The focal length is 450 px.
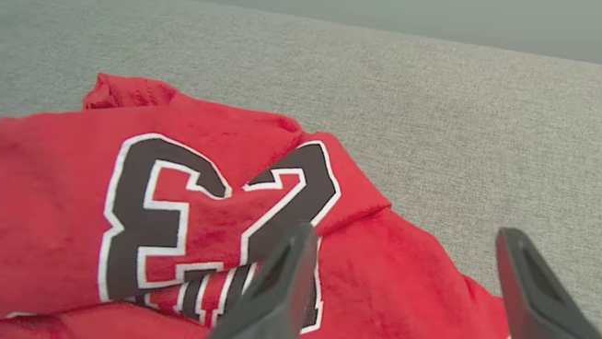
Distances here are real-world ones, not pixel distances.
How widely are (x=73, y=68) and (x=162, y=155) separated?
0.610ft

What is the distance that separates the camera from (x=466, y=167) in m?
0.242

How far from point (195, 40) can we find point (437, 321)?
27.6 cm

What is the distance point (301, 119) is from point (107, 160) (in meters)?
0.121

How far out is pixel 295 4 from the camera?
24.10 inches

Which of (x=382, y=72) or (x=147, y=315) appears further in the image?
(x=382, y=72)

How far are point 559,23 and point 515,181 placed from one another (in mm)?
338

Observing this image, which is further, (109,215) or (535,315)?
(109,215)

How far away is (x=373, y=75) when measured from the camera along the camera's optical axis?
1.033 ft

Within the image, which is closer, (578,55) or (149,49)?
(149,49)

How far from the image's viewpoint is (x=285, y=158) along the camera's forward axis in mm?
206

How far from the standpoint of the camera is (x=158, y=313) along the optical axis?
19.1cm

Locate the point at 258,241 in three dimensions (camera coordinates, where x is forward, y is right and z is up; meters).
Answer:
(0.182, -0.016, -0.029)

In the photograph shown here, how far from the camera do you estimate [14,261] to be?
183mm

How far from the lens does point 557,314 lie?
0.237 feet

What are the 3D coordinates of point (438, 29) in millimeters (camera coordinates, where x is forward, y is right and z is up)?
(541, 167, 172)

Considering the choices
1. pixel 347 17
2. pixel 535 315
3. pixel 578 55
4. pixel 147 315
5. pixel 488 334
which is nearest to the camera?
pixel 535 315

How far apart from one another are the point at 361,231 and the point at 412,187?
5.2cm

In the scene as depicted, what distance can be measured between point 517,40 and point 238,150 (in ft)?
1.411

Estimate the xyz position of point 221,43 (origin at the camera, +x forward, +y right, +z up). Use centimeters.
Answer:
(35.5, -5.7, 9.2)

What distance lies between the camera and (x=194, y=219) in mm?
178

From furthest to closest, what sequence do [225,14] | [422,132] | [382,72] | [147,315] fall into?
[225,14] > [382,72] > [422,132] > [147,315]

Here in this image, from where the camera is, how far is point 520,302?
0.080 metres
